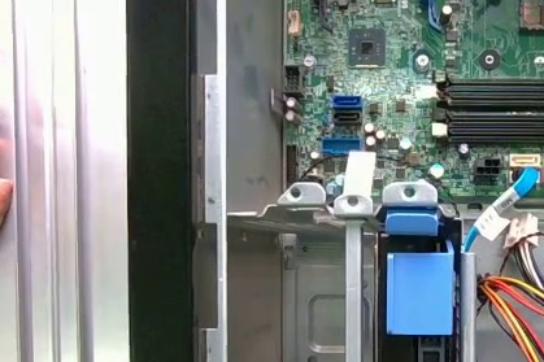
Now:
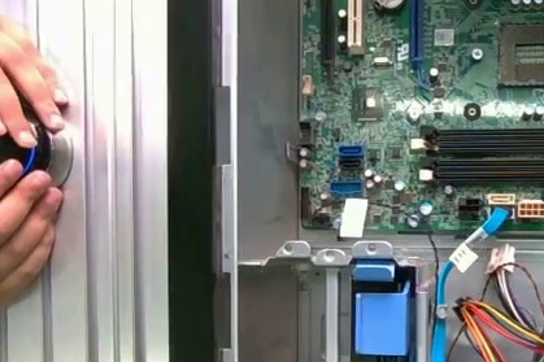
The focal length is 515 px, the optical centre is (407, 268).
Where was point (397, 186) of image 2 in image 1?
[403, 144]
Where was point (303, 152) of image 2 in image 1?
[290, 102]
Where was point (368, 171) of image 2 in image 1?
[368, 126]
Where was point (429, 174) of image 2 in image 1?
[442, 128]
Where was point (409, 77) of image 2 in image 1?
[416, 17]
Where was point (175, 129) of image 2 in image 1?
[139, 20]
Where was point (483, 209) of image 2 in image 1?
[502, 173]
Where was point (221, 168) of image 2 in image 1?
[204, 79]
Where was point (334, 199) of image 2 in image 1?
[326, 159]
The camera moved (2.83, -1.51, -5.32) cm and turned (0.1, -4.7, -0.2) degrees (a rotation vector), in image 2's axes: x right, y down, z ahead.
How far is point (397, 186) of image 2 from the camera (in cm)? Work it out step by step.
Same point in image 1: (403, 144)
Lens distortion: small
Corrected for the turn = (403, 144) rotated by (-0.1, 4.7, 0.2) degrees = (446, 145)
Shift in x = 446 − 397 = 49 px
Pixels from centre = 446 − 407 = 39 px
Depth = (focal length × move right − pixels from centre × move ahead) / shift = (515 × 2.83 − 39 × (-5.32)) / 49 = (1457.45 − (-207.48)) / 49 = 1664.93 / 49 = 34.0 cm
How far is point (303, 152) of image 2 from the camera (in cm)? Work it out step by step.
Same point in image 1: (290, 102)
Lens distortion: small
Corrected for the turn = (290, 102) rotated by (-0.1, 4.7, 0.2) degrees = (334, 105)
Shift in y = 105 − 152 = -47 px
Pixels from centre = 105 − 268 = -163 px
Depth = (focal length × move down − pixels from centre × move ahead) / shift = (515 × (-1.51) − (-163) × (-5.32)) / (-47) = (-777.65 − 867.16) / (-47) = -1644.81 / (-47) = 35.0 cm
